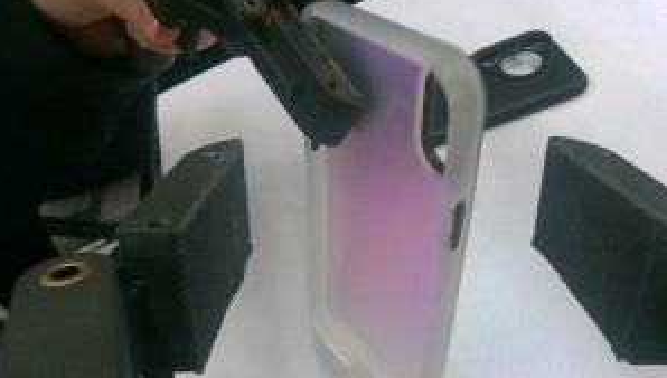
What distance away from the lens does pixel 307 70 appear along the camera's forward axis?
146 millimetres

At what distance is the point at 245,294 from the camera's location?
12.28 inches

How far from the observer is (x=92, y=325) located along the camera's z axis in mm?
62

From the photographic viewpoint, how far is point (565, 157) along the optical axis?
0.302 feet

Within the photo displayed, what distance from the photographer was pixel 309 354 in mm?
269

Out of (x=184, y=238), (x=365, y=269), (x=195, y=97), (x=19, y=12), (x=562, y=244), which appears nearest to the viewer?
(x=184, y=238)

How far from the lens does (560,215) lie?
9.4cm

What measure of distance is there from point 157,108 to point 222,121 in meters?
0.102

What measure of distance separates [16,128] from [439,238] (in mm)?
254

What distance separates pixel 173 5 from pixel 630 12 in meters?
0.363

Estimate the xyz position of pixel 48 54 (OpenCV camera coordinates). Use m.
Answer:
(-0.143, -0.067, 0.250)

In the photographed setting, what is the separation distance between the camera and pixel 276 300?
300 millimetres

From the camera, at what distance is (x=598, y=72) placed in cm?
33.5

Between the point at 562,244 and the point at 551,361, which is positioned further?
the point at 551,361

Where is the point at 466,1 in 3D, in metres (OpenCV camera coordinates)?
(0.127, -0.179, 0.453)

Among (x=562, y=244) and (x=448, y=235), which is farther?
(x=448, y=235)

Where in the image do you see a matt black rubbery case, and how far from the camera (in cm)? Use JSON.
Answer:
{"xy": [529, 72], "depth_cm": 34.2}

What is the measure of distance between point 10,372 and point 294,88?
0.113m
